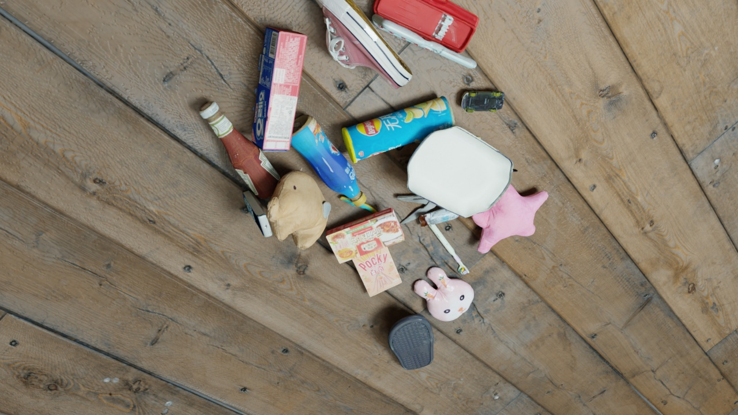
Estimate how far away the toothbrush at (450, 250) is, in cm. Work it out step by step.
Opposite edges: (429, 224), (466, 274)
Actual size parallel to the image plane ~ 14.6 cm
Size in the image = sqrt((466 - 429)**2 + (274 - 224)**2) = 62 px
Focal length ~ 530 px
Distance = focal length * actual size / size in the image = 530 * 14.6 / 62 = 124.8 cm
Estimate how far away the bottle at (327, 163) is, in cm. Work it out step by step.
Opposite edges: (297, 116), (373, 211)
Actual size parallel to the image plane ~ 23.8 cm
Size in the image = sqrt((373 - 297)**2 + (211 - 116)**2) = 122 px
Distance = focal length * actual size / size in the image = 530 * 23.8 / 122 = 103.4 cm
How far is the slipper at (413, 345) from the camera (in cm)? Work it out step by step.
Opposite edges: (410, 315), (410, 370)
Actual size parallel to the image plane ~ 13.7 cm
Size in the image = 370 - 315 = 55 px
Distance = focal length * actual size / size in the image = 530 * 13.7 / 55 = 132.0 cm
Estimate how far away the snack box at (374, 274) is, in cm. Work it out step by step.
Opposite edges: (369, 253), (386, 290)
Actual size parallel to the image plane ~ 9.3 cm
Size in the image = sqrt((386 - 369)**2 + (290 - 253)**2) = 41 px
Distance = focal length * actual size / size in the image = 530 * 9.3 / 41 = 120.2 cm
